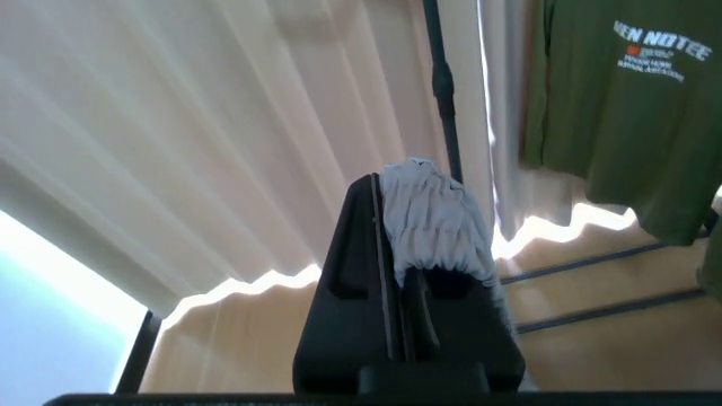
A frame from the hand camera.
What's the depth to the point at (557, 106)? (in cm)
82.8 cm
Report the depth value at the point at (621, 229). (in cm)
117.5 cm
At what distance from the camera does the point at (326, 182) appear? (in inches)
43.3 in
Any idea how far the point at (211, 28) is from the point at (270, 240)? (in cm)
72.5 cm
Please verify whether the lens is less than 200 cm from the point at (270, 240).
Yep
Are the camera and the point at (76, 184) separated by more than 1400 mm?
Nope
